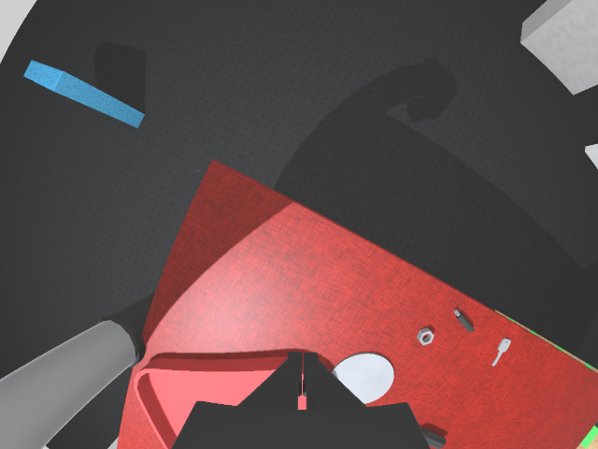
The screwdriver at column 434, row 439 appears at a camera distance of 29.3 cm.
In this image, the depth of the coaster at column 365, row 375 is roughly 31.1 cm.
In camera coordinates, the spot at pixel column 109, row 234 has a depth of 128.3 cm.
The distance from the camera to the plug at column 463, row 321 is 29.4 cm.
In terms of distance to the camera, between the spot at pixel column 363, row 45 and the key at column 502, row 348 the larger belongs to the spot at pixel column 363, row 45.
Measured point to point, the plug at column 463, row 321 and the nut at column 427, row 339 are 5.6 cm apart.
